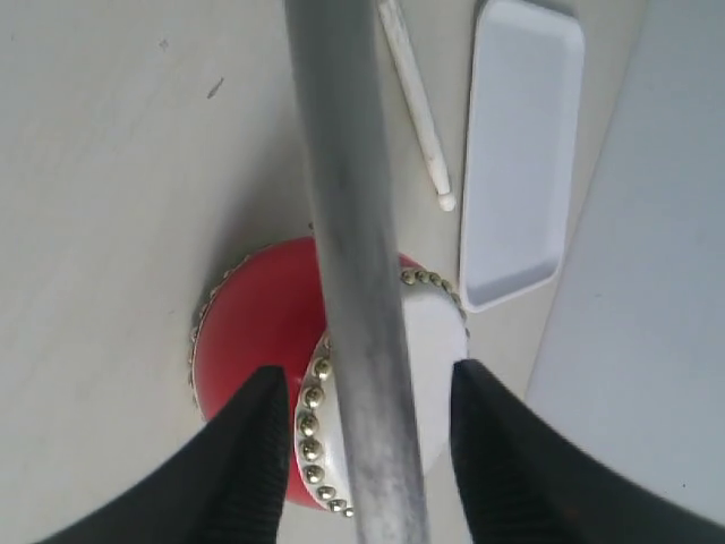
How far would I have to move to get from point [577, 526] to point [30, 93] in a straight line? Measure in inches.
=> 9.6 inches.
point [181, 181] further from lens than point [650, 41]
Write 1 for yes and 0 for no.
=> 0
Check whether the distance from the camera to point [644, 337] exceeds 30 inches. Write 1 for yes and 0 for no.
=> 0
